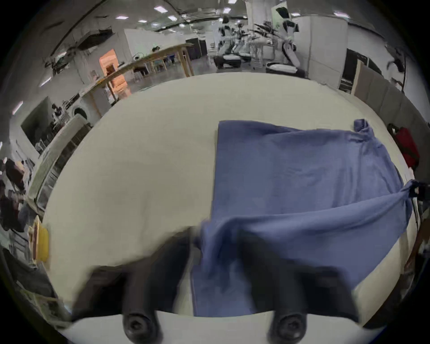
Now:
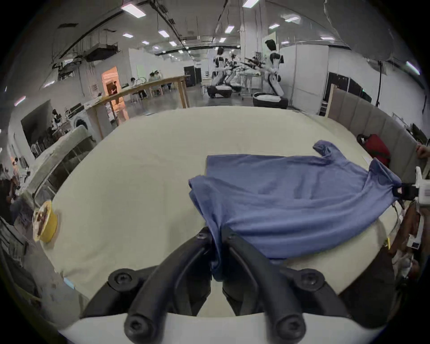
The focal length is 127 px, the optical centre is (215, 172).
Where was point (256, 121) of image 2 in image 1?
[280, 89]
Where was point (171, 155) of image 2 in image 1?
[159, 142]
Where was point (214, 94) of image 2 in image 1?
[222, 64]
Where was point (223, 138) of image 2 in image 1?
[239, 111]
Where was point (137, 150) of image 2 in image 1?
[120, 136]
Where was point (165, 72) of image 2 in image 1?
[163, 43]
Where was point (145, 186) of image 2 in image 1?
[120, 199]
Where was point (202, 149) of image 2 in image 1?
[206, 129]
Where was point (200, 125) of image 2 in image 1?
[204, 93]
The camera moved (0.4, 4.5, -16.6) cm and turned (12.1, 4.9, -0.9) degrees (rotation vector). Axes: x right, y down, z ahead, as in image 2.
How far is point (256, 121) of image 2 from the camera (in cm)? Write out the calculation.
Match in image 1: (280, 89)
Lens distortion: too large to triangulate
Estimated depth: about 66.3 cm
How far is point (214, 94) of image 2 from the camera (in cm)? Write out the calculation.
Match in image 1: (222, 64)
Lens distortion: too large to triangulate
Estimated depth: about 316.6 cm
